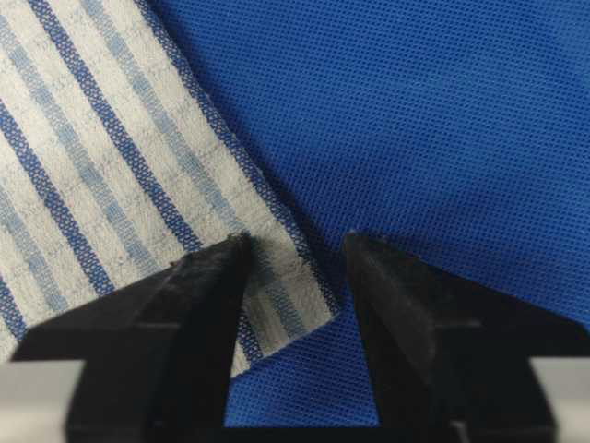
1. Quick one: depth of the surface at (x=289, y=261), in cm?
16.7 cm.
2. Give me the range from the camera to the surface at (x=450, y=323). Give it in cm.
Its depth is about 9.0 cm.
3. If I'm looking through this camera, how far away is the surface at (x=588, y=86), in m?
0.165 m or so.
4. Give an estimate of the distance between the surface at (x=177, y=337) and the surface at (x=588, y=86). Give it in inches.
I'd say 5.3 in.
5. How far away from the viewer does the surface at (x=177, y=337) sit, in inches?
That's 3.6 in.
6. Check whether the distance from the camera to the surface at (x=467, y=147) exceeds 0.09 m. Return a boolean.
true
